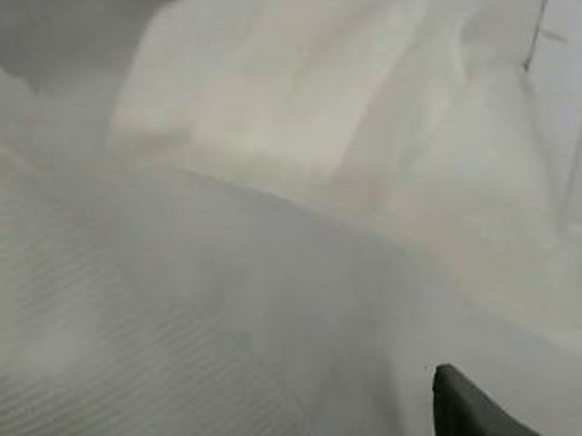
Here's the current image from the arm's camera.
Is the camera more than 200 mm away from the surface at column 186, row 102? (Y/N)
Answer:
Y
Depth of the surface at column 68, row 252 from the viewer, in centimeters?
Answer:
9.8 cm
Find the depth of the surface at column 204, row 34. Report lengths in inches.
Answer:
13.2 in
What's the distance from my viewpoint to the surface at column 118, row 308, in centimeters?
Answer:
9.8 cm
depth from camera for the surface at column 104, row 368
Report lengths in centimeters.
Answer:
9.4 cm
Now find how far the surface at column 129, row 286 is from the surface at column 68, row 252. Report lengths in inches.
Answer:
0.4 in
